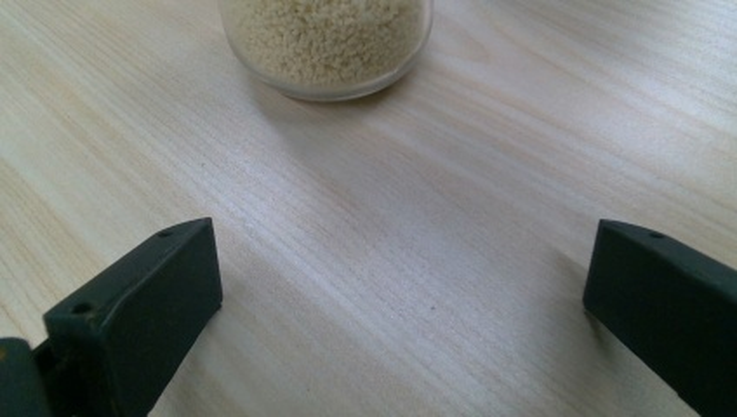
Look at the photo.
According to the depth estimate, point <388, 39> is 103mm from the camera.
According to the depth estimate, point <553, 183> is 107mm from the camera.
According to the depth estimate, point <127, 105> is 119mm from the camera.
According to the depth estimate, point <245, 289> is 91mm from the camera.
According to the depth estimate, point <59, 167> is 107mm from the camera.
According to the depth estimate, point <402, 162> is 110mm from the camera.
